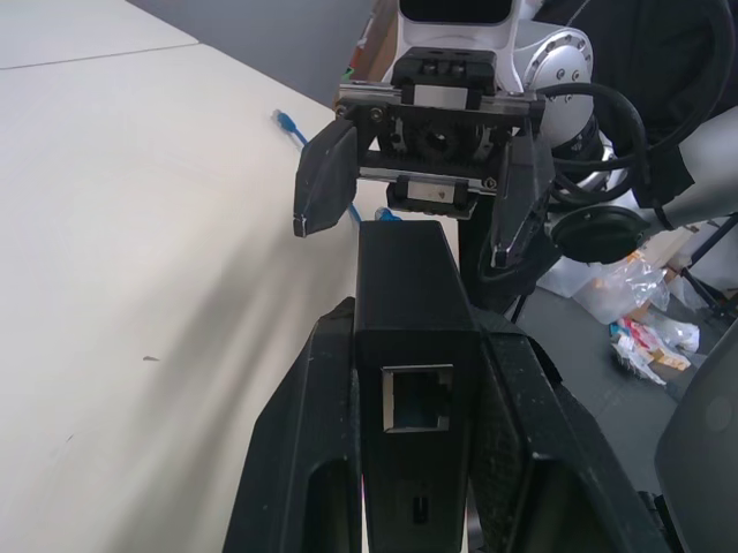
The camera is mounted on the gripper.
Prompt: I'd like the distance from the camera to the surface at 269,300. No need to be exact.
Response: 27 cm

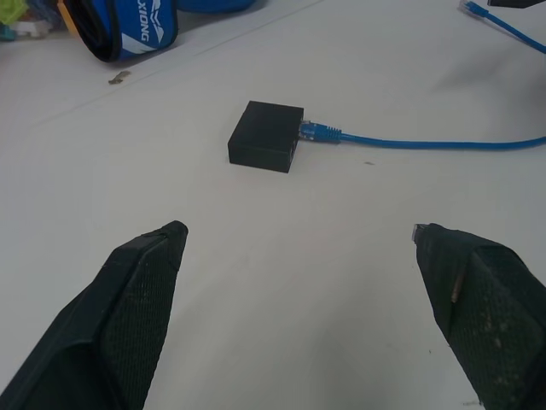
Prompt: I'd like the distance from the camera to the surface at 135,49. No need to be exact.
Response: 33 cm

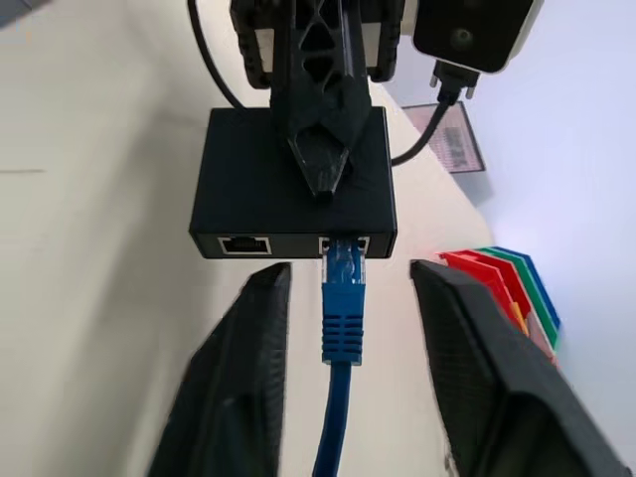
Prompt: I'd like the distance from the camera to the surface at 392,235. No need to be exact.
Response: 11 cm

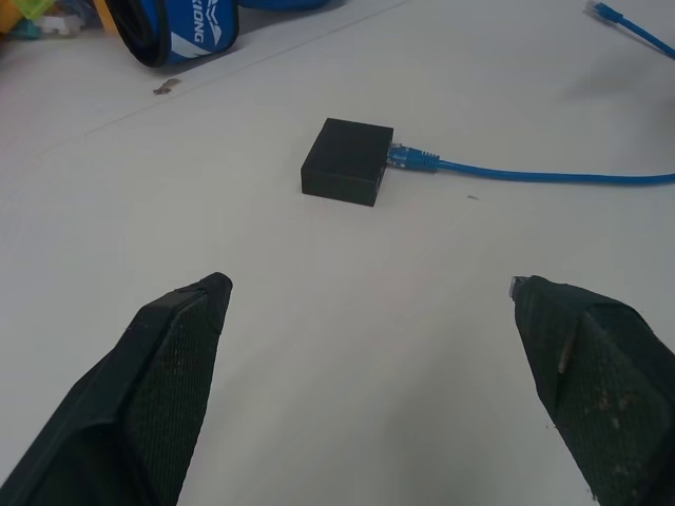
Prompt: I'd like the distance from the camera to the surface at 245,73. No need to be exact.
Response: 34 cm

